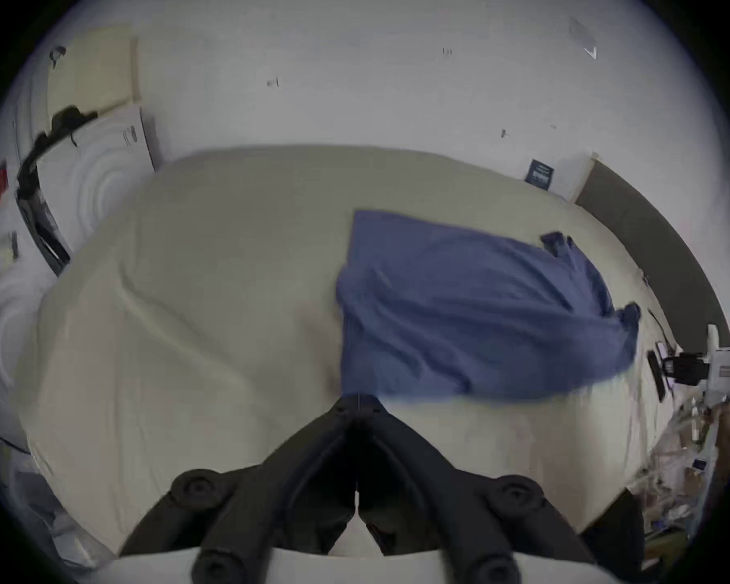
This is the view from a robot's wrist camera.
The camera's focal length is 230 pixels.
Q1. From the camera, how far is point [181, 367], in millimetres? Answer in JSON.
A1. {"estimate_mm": 178}

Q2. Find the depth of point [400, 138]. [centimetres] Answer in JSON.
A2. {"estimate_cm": 81.7}

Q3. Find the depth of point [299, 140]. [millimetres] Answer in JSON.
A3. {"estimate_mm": 804}

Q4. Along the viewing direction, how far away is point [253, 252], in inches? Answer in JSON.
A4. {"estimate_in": 11.6}

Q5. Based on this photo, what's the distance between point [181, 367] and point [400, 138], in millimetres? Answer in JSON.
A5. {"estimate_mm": 1014}

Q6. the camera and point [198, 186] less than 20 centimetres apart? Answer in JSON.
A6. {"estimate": false}

